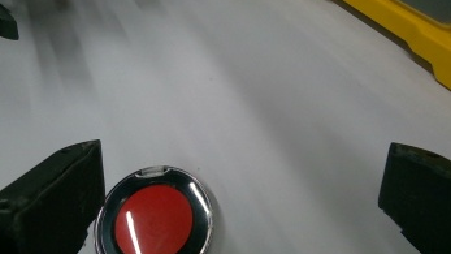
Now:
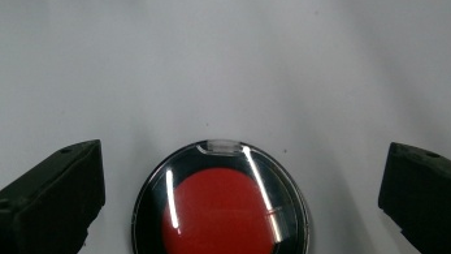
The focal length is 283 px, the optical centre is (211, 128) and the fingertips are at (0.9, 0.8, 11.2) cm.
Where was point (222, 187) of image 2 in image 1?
[155, 197]
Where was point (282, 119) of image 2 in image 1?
[194, 148]
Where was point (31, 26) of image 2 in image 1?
[17, 116]
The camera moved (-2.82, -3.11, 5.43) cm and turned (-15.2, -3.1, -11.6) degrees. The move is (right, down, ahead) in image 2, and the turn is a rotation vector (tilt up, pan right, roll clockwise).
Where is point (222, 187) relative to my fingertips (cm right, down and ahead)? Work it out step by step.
Same point in image 1: (155, 197)
Lens distortion: small
Without the rotation = (155, 197) rotated by (15.2, 3.1, 11.6) degrees = (167, 110)
Parallax in y = 110 - 187 = -77 px
Pixels from centre = 110 - 128 = -18 px
Depth = (focal length * move down - pixels from centre * move ahead) / parallax = (283 * (-3.11) - (-18) * 5.43) / (-77) = (-880.13 - (-97.74)) / (-77) = -782.39 / (-77) = 10.2 cm
Right of the camera = (x - centre x) * depth / focal length = (222 - 211) * 10.2 / 283 = 0.4 cm
Down from the camera = (y - centre y) * depth / focal length = (187 - 128) * 10.2 / 283 = 2.1 cm
Offset = (right, down, depth) - fingertips = (0.4, 2.1, 10.2) - (0.9, 0.8, 11.2) = (-0.5, 1.3, -1.0) cm
Would the fingertips close on that exact spot? yes
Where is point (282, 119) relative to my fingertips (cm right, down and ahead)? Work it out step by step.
Same point in image 1: (194, 148)
Lens distortion: small
Without the rotation = (194, 148) rotated by (15.2, 3.1, 11.6) degrees = (213, 70)
Parallax in x = 213 - 282 = -69 px
Pixels from centre = 213 - 211 = 2 px
Depth = (focal length * move right - pixels from centre * move ahead) / parallax = (283 * (-2.82) - 2 * 5.43) / (-69) = (-798.06 - 10.86) / (-69) = -808.92 / (-69) = 11.7 cm
Right of the camera = (x - centre x) * depth / focal length = (282 - 211) * 11.7 / 283 = 2.9 cm
Down from the camera = (y - centre y) * depth / focal length = (119 - 128) * 11.7 / 283 = -0.4 cm
Offset = (right, down, depth) - fingertips = (2.9, -0.4, 11.7) - (0.9, 0.8, 11.2) = (2.0, -1.2, 0.5) cm
Would the fingertips close on that exact spot? maybe
